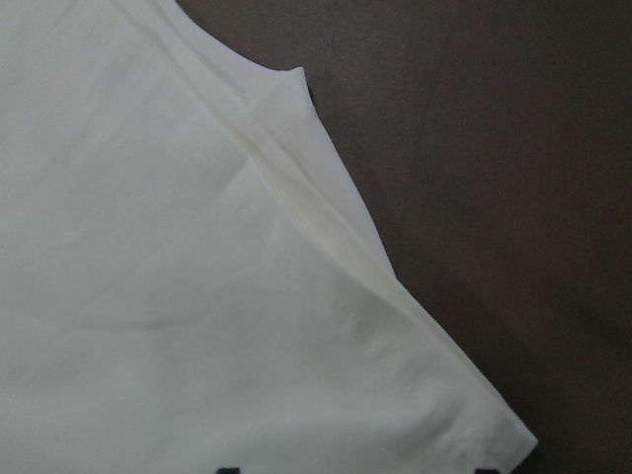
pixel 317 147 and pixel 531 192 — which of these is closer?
pixel 531 192

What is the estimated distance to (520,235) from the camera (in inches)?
6.89

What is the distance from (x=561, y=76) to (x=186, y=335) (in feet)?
0.629

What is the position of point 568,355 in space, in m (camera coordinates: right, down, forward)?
(0.089, 0.043, 0.161)

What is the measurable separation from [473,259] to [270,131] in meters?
0.108

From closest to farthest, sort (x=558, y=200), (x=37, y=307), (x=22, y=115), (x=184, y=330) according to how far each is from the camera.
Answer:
1. (x=558, y=200)
2. (x=184, y=330)
3. (x=37, y=307)
4. (x=22, y=115)

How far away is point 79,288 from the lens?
22.3 cm

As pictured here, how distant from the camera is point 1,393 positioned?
22.1 centimetres

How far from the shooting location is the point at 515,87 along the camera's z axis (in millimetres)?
189

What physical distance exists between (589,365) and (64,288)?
230 mm

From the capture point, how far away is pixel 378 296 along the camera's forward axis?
7.19 inches

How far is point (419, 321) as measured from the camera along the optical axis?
0.577 ft

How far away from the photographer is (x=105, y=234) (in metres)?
0.227

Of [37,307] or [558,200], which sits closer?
[558,200]

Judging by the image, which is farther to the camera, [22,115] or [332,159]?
[22,115]

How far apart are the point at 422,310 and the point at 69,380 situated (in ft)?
0.539

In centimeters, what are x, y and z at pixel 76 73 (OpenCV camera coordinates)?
(-13.6, -9.2, 25.8)

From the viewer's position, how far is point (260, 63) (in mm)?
228

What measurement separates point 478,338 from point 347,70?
132 mm

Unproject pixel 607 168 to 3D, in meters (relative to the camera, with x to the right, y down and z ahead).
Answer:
(0.110, -0.025, 0.172)

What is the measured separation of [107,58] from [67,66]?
0.027 m

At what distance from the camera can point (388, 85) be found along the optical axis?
20.6 cm

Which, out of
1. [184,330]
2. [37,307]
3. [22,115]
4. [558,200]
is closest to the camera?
[558,200]
